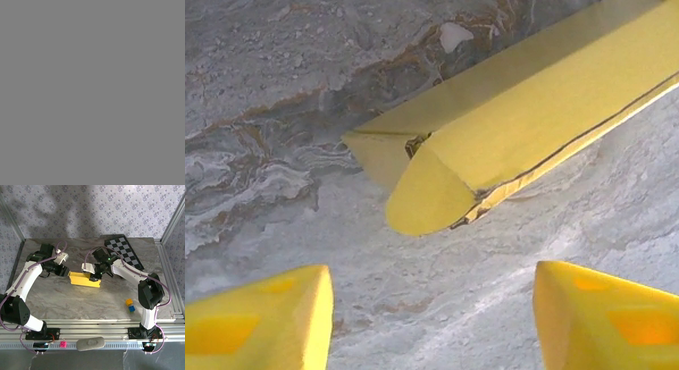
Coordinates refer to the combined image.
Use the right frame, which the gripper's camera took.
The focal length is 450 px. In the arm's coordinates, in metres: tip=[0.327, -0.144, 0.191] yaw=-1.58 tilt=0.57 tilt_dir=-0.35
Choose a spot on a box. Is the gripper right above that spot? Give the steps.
Box: pixel (544, 120)
Going straight down, the gripper lands at: (369, 205)
Gap right in the picture ≈ 0.037 m
Gap up in the picture ≈ 0.038 m
Picture right, in the arm's axes = (cos(yaw), sin(yaw)) = (cos(-1.58), sin(-1.58)) = (-0.009, -1.000)
Picture up, in the arm's axes = (-sin(yaw), cos(yaw)) = (1.000, -0.009)
Move = gap right × picture right + gap up × picture up = 0.037 × (-0.009, -1.000) + 0.038 × (1.000, -0.009) = (0.038, -0.037) m
Goal = tip + move = (0.327, -0.144) + (0.038, -0.037) = (0.365, -0.181) m
Length of the move = √(0.038² + (-0.037)²) = 0.053 m
Lined up (within 0.02 m)? 0.053 ≥ 0.02, so no
